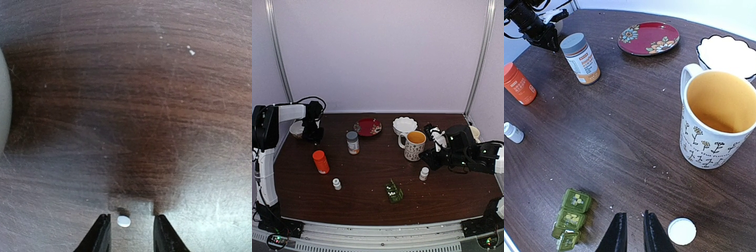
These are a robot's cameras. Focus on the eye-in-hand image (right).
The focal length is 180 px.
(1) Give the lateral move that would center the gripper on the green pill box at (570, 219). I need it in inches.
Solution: Probably 3.3 inches left.
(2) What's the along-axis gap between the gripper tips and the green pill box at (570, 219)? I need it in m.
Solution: 0.075 metres.
